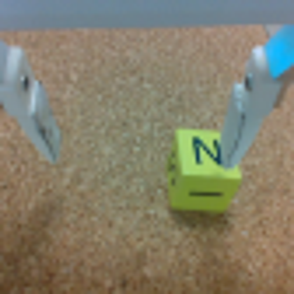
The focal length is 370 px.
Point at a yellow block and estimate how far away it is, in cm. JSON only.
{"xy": [197, 176], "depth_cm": 19.6}
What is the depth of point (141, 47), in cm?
31.9
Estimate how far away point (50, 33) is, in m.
0.309
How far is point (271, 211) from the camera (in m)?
0.229
